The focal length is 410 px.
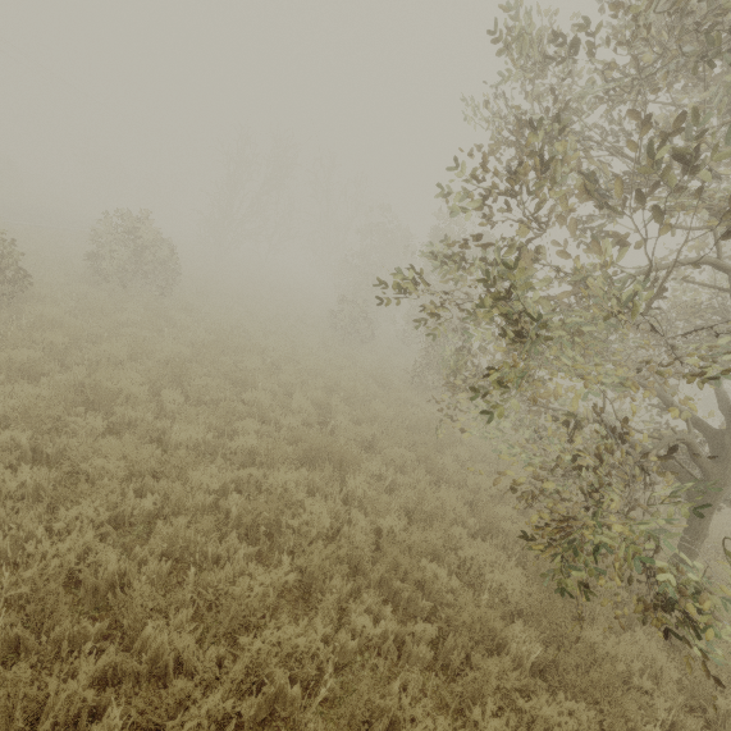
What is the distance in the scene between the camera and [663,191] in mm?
4351

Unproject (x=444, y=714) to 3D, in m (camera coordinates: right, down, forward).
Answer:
(0.75, 3.30, 3.80)

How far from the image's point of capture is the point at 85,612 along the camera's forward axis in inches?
143

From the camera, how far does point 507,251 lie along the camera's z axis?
4425mm

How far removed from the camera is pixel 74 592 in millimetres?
3788

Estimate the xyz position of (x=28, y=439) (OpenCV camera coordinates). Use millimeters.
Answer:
(-4314, 956, 5165)

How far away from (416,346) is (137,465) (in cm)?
1688

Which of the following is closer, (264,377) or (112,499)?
(112,499)

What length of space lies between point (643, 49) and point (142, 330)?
11.2 meters

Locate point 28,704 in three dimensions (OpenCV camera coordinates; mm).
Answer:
(-2277, 2296, 2688)

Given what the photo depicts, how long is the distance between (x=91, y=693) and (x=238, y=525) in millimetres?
2534

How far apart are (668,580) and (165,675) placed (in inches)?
186

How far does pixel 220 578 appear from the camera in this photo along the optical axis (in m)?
4.14

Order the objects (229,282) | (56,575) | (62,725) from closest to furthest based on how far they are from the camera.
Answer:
(62,725), (56,575), (229,282)

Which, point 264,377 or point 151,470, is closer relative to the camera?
point 151,470

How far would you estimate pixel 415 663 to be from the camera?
13.6 ft

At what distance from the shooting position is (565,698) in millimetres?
4141

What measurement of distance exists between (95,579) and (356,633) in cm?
254

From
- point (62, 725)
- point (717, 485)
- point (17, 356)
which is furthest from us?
point (17, 356)

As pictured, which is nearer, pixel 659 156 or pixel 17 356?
pixel 659 156

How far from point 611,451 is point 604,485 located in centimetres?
71

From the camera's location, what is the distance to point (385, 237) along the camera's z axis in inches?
1139
